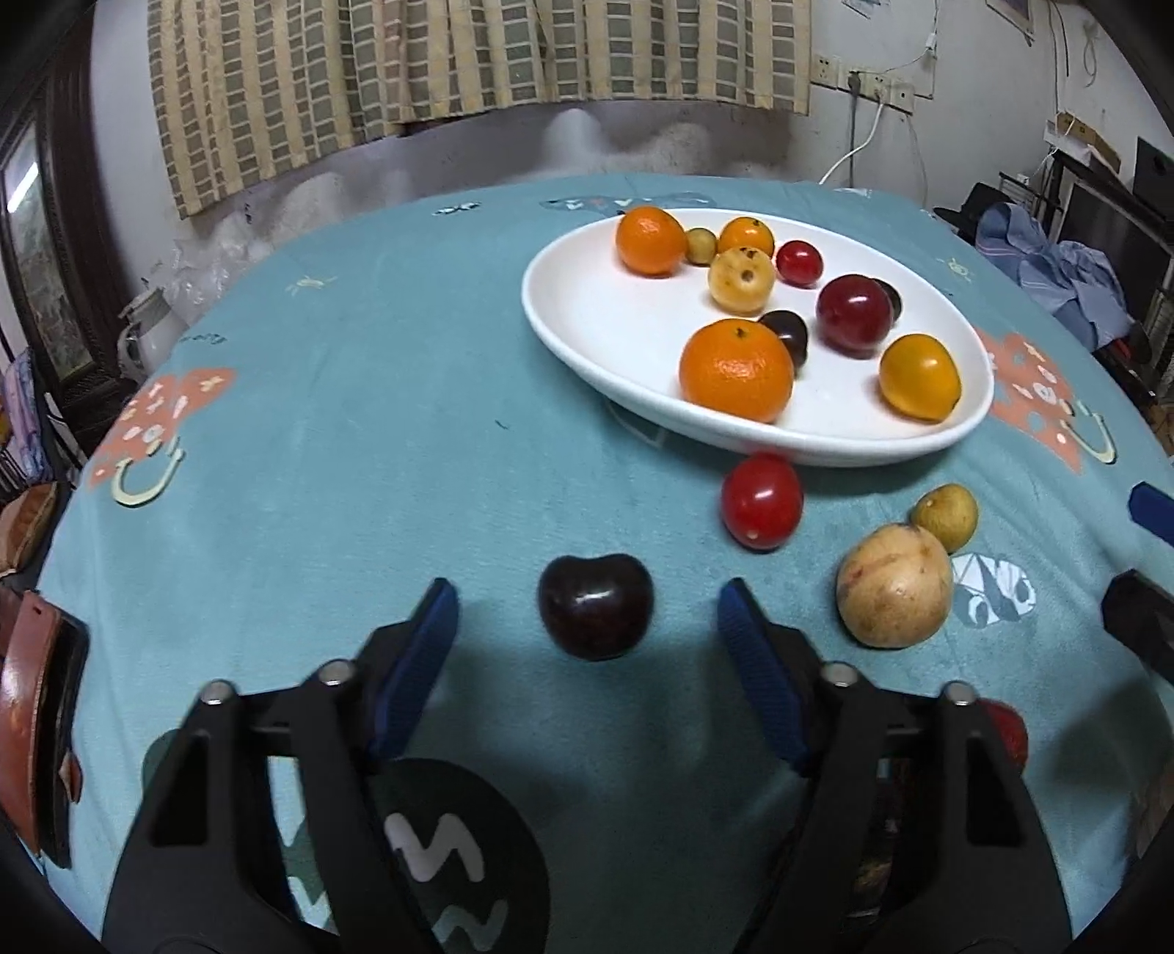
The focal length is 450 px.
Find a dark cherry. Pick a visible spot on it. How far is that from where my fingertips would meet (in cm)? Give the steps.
Where the fingertips would meet: pixel (585, 583), depth ≈ 13.1 cm
Dark cherry: pixel (595, 606), depth ≈ 11.1 cm
Ahead = object depth - fingertip depth = 11.1 - 13.1 = -2.0 cm
Right of the fingertips ≈ 0.2 cm
Down from the fingertips ≈ 0.1 cm
Straight-line distance = √(ahead² + right² + down²) = √((-2.0)² + 0.2² + 0.1²) = 2.0 cm
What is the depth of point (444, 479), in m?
0.167
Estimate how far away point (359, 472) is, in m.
0.171
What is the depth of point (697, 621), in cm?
12.6
